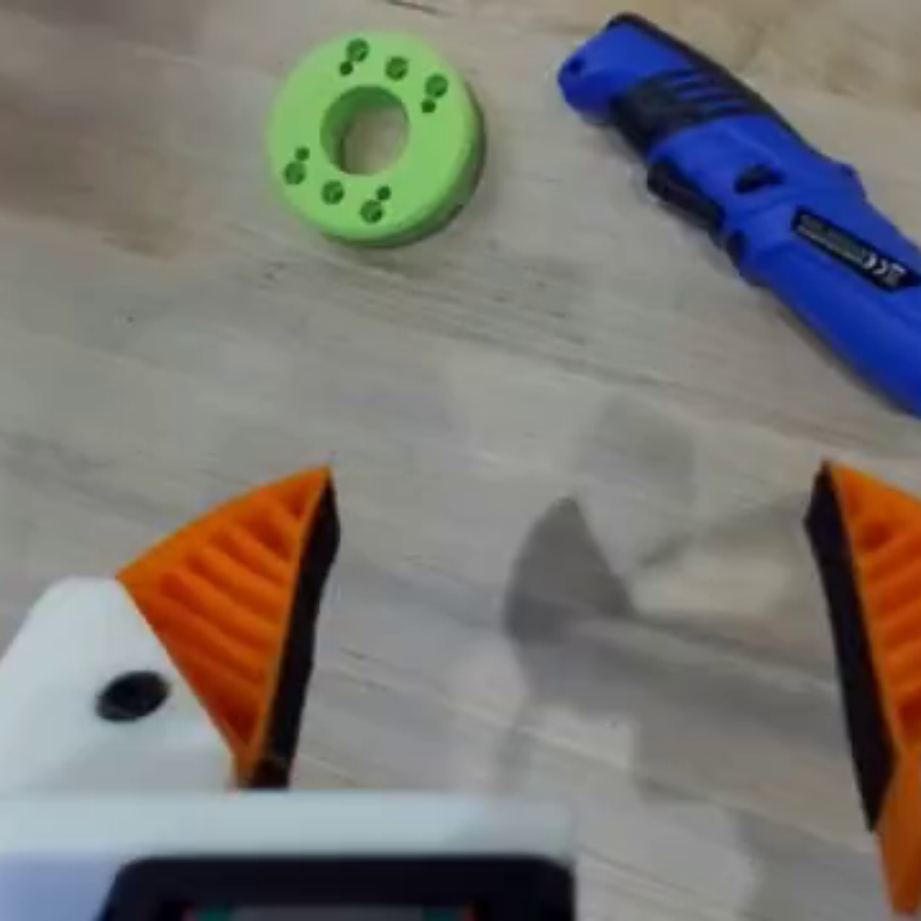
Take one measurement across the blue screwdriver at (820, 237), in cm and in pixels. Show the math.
Real size ≈ 4.9 cm
Opposite edges: (772, 291), (864, 191)
Size in the image = √((864 - 772)² + (291 - 191)²) = 136 px
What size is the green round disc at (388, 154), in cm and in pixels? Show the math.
Real size ≈ 9.1 cm
Opposite edges: (298, 64), (450, 216)
Size in the image = √((450 - 298)² + (216 - 64)²) = 215 px
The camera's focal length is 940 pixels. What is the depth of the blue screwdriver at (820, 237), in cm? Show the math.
Distance from the camera = focal length · real size / size in the image = 940 · 4.9 / 136 = 33.9 cm
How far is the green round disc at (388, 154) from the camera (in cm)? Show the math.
Distance from the camera = focal length · real size / size in the image = 940 · 9.1 / 215 = 39.8 cm
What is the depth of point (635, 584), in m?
0.374
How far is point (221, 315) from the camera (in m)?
0.411
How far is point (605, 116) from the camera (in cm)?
36.8
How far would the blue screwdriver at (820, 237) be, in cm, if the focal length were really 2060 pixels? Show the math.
Distance from the camera = focal length · real size / size in the image = 2060 · 4.9 / 136 = 74.2 cm
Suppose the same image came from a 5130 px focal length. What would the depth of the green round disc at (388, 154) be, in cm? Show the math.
Distance from the camera = focal length · real size / size in the image = 5130 · 9.1 / 215 = 217.1 cm
